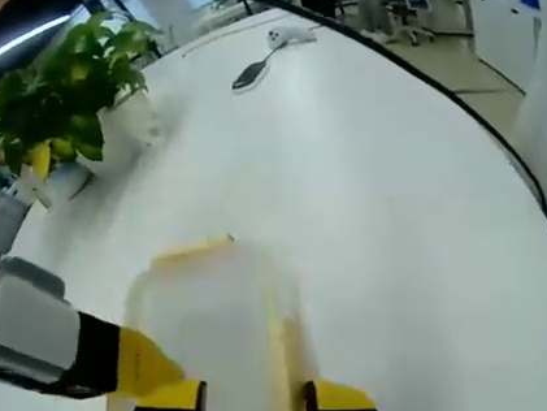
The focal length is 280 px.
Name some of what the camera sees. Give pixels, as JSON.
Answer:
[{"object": "container", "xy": [222, 324]}]

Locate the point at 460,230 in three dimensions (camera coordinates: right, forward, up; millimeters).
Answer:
(154, 187, -13)

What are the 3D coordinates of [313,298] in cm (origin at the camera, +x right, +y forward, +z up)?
(3.1, 19.6, -6.9)

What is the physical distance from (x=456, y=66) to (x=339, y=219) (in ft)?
9.367

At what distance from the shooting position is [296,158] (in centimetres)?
30.7

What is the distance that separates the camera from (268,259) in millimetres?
232

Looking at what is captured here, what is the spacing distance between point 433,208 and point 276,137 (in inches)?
8.32

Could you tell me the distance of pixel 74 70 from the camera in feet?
1.006

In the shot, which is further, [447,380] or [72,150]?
[72,150]

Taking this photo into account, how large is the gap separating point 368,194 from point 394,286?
0.300ft

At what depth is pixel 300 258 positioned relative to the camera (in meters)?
0.223

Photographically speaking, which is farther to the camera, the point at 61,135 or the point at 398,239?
the point at 61,135

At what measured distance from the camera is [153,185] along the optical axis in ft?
1.272

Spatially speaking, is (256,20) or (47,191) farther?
(256,20)

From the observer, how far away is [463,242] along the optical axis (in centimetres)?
18.1

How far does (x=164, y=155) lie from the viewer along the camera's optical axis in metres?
0.438

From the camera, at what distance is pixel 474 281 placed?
0.519ft

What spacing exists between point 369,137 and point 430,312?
0.200 meters
